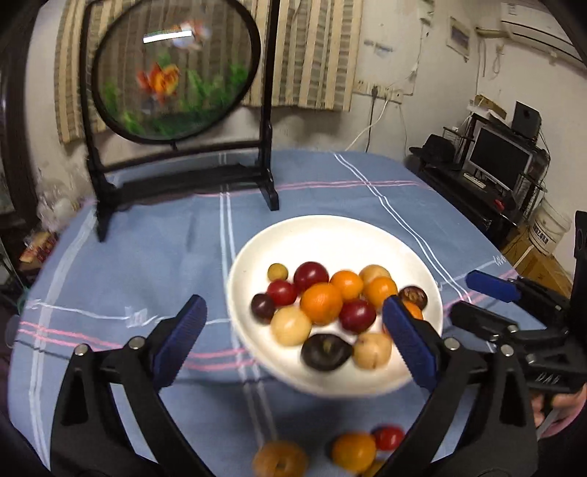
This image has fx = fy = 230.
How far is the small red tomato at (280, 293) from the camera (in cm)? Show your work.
Real size ≈ 3.1 cm
Edges: (266, 293), (296, 293)
Size in pixels = 296 − 266 = 30 px
Distance from the camera = focal length × real size ÷ size in pixels = 230 × 3.1 ÷ 30 = 23.8 cm
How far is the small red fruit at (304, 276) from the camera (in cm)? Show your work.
Real size ≈ 3.8 cm
Edges: (293, 282), (325, 268)
Size in pixels = √((325 − 293)² + (282 − 268)²) = 35 px
Distance from the camera = focal length × real size ÷ size in pixels = 230 × 3.8 ÷ 35 = 25.0 cm
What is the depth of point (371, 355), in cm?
17.6
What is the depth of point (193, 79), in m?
0.28
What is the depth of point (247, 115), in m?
0.91
